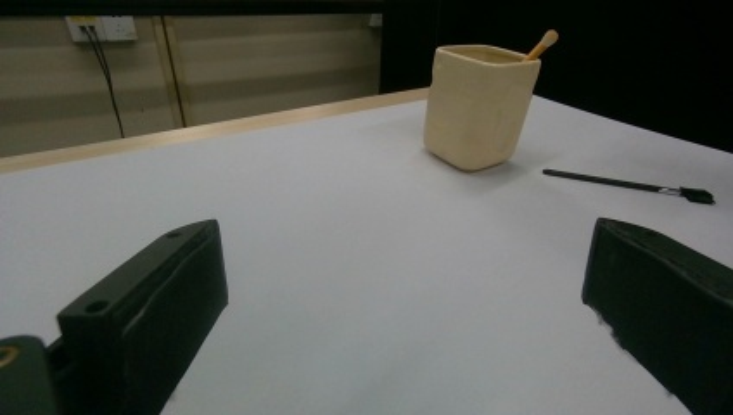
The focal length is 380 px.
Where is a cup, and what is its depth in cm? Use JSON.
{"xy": [481, 87], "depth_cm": 33.9}
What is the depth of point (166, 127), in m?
1.401
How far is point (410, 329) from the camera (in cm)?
21.9
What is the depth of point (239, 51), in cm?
144.6
